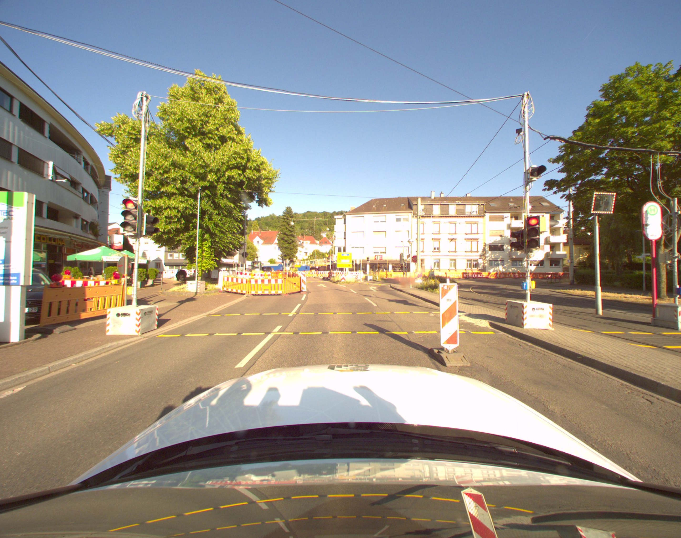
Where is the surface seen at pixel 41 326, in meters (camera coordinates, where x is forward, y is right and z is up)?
(6.65, -7.92, -1.53)

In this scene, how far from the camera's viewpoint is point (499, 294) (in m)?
16.8

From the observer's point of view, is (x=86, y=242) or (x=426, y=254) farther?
(x=426, y=254)

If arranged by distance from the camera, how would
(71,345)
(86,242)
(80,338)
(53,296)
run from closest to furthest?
(71,345)
(80,338)
(53,296)
(86,242)

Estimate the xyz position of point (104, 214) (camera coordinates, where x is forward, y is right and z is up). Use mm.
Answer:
(31513, -29761, 6504)

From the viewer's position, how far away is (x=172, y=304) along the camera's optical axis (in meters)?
11.2

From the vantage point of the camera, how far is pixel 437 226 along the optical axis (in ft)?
156

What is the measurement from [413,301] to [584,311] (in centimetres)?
652

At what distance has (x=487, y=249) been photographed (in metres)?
46.7

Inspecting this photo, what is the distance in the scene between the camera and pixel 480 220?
46.9 metres

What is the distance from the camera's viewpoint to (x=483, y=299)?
44.9ft

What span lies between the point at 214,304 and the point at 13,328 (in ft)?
20.3

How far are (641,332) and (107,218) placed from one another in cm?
4566

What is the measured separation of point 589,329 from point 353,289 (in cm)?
1439

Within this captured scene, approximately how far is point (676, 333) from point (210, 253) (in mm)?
20690

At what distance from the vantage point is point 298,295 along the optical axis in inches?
597

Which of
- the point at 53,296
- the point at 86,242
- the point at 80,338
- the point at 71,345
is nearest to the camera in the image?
the point at 71,345

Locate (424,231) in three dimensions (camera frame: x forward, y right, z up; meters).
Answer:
(47.45, 14.86, 6.54)

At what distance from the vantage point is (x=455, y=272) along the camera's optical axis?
41.1 m

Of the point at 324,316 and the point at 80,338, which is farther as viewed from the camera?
the point at 324,316

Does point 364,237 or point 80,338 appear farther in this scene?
point 364,237

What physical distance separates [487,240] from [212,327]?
50.1 metres

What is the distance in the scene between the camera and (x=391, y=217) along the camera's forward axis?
4833 centimetres
